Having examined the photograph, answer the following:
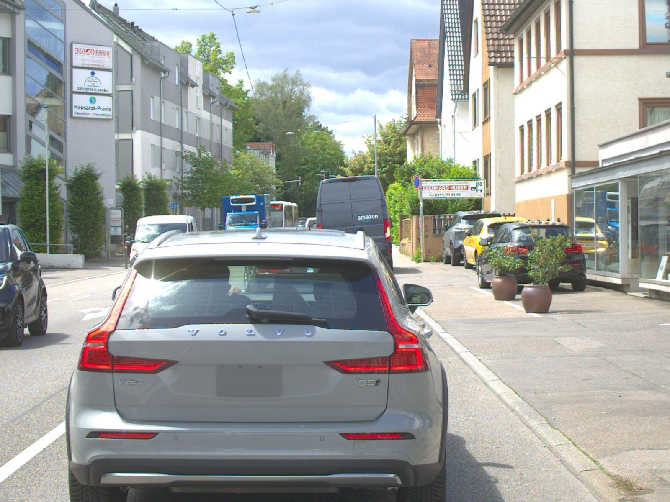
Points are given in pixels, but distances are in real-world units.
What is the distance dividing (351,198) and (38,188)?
1668cm

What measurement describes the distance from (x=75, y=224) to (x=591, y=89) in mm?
22343

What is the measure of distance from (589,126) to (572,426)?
2714cm

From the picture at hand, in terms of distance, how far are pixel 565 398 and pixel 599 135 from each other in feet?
83.8

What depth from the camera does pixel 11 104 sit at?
165ft

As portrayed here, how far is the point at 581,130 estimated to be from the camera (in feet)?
121

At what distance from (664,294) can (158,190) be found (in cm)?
5020

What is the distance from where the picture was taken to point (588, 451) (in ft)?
30.9

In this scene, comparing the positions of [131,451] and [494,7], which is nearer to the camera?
[131,451]

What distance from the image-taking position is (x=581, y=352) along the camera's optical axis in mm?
16357

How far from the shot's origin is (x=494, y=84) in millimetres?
57038

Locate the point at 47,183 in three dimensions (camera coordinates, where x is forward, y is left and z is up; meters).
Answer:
(51.70, 10.36, 2.42)

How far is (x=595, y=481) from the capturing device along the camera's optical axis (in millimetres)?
8431

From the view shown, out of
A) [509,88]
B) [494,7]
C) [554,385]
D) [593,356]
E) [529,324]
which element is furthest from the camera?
[494,7]

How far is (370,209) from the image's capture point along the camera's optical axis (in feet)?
129

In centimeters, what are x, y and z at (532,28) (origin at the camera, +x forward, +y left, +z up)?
(4552, -626, 703)

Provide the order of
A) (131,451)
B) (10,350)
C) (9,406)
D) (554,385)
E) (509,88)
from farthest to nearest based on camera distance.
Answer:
(509,88) → (10,350) → (554,385) → (9,406) → (131,451)

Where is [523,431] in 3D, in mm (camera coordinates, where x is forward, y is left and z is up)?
(10683, -1400, -1333)

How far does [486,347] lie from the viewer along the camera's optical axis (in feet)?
57.2

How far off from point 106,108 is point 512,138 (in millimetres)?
18826

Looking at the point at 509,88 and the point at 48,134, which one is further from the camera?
the point at 48,134

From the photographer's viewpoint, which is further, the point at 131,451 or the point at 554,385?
the point at 554,385

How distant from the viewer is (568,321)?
70.7ft
